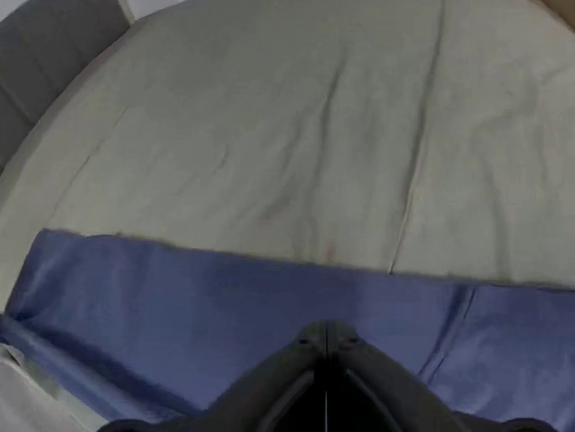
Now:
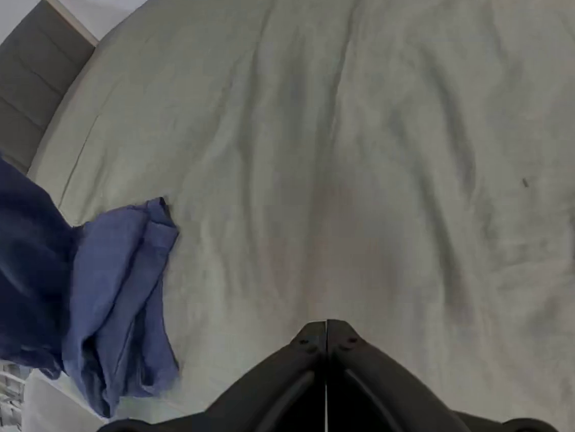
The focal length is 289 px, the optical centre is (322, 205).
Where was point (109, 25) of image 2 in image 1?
[151, 8]
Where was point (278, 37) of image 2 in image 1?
[349, 101]
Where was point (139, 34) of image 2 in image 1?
[185, 32]
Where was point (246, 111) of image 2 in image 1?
[312, 173]
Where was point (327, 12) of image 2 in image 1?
[399, 90]
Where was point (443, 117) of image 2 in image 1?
[493, 234]
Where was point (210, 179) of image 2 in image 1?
[268, 233]
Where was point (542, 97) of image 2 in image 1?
[570, 230]
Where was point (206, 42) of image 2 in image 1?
[266, 73]
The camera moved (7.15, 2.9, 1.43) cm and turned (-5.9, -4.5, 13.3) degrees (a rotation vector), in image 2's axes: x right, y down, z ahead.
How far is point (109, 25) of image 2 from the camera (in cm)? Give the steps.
Match in image 1: (151, 8)
Lens distortion: too large to triangulate
Estimated depth ≈ 84.4 cm
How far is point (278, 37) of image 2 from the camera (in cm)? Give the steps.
Match in image 1: (349, 101)
Lens distortion: too large to triangulate
Estimated depth ≈ 28.7 cm
